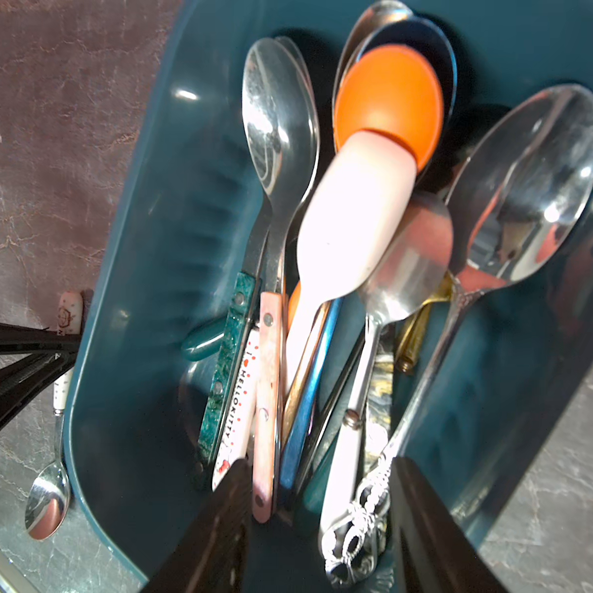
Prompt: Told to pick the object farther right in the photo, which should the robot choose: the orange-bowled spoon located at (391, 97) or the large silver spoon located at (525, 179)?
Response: the large silver spoon

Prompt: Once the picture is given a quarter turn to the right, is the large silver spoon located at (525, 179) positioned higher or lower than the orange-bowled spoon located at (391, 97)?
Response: lower

